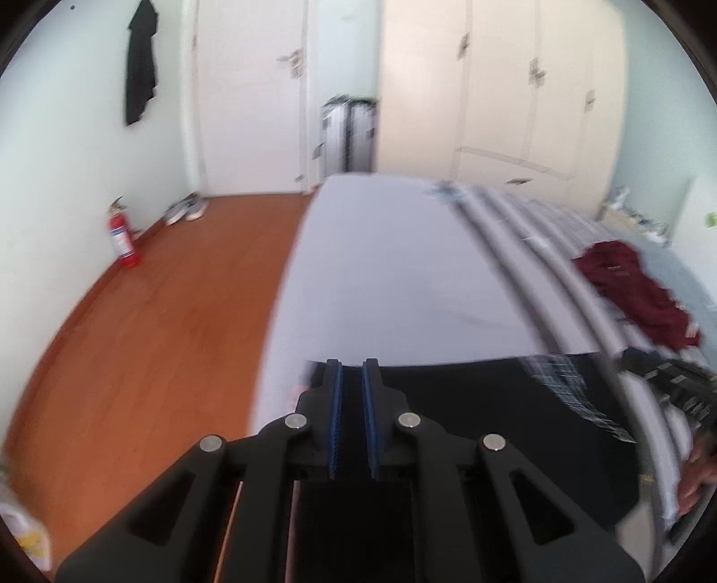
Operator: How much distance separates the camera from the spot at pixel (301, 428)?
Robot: 2.7 in
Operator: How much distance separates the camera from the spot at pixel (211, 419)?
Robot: 24.2 in
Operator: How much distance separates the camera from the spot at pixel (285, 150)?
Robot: 62.1 in
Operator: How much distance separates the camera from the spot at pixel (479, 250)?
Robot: 15.7 in
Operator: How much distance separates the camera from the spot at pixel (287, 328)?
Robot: 10.5 in
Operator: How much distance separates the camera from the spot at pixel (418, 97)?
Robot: 37.6 in
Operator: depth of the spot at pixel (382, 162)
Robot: 45.9 in
